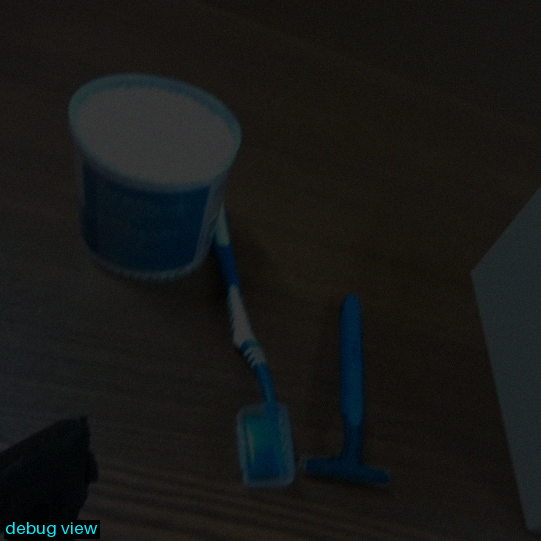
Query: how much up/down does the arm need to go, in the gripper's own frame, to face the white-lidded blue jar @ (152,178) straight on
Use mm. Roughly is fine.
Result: 14 millimeters up.
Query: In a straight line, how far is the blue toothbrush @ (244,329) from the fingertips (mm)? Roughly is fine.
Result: 174 millimeters.
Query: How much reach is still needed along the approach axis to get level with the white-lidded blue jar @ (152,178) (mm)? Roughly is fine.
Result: 142 millimeters.
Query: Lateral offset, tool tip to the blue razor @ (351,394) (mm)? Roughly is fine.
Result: 12 millimeters right.
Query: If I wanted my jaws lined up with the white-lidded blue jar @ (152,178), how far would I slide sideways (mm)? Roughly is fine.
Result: 78 millimeters left.
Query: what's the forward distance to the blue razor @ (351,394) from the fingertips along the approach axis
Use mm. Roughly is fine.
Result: 130 millimeters.
